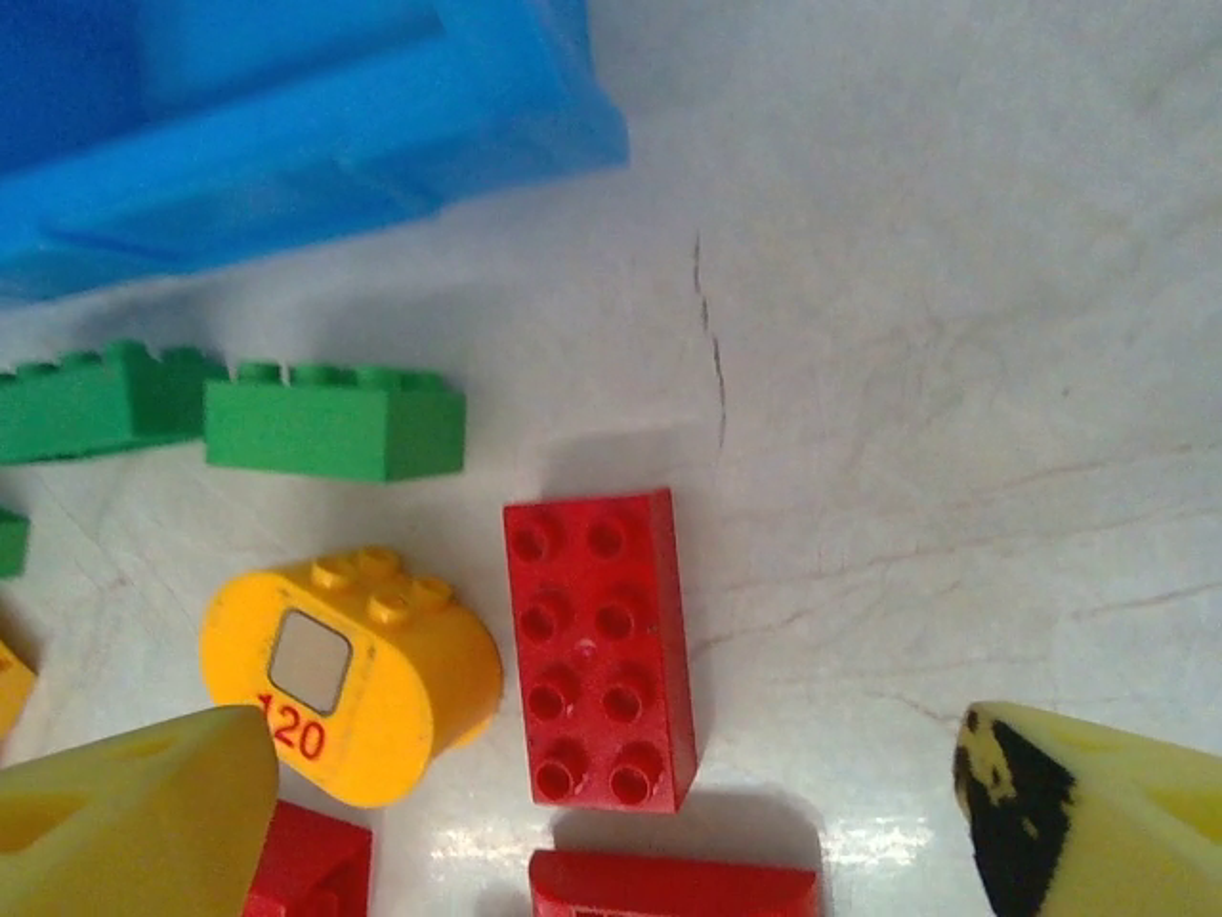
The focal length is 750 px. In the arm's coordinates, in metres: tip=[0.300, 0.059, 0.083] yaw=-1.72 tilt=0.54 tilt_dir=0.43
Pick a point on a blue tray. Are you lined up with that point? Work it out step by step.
Blue tray: at (306, 134)
Going straight down, the gripper lands at: (717, 619)
Offset right in the picture ≈ -0.056 m
Offset up in the picture ≈ 0.089 m
Picture right, in the arm's axes = (cos(yaw), sin(yaw)) = (cos(-1.72), sin(-1.72)) = (-0.149, -0.989)
Picture up, in the arm's axes = (-sin(yaw), cos(yaw)) = (0.989, -0.149)
Move = offset right * picture right + offset up * picture up = -0.056 * (-0.149, -0.989) + 0.089 * (0.989, -0.149) = (0.096, 0.042) m
New position = tip + move = (0.300, 0.059) + (0.096, 0.042) = (0.396, 0.101) m
Distance to move = sqrt(0.096^2 + 0.042^2) = 0.105 m
Lined up (within 0.02 m)? 0.105 >= 0.02, so no
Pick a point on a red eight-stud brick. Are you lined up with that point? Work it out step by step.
Red eight-stud brick: at (596, 650)
Going straight down, the gripper lands at: (717, 619)
Offset right in the picture ≈ -0.021 m
Offset up in the picture ≈ -0.004 m
Picture right, in the arm's axes = (cos(yaw), sin(yaw)) = (cos(-1.72), sin(-1.72)) = (-0.149, -0.989)
Picture up, in the arm's axes = (-sin(yaw), cos(yaw)) = (0.989, -0.149)
Move = offset right * picture right + offset up * picture up = -0.021 * (-0.149, -0.989) + (-0.004) * (0.989, -0.149) = (-0.001, 0.021) m
New position = tip + move = (0.300, 0.059) + (-0.001, 0.021) = (0.299, 0.080) m
Distance to move = sqrt((-0.001)^2 + 0.021^2) = 0.021 m
Lined up (within 0.02 m)? 0.021 >= 0.02, so no
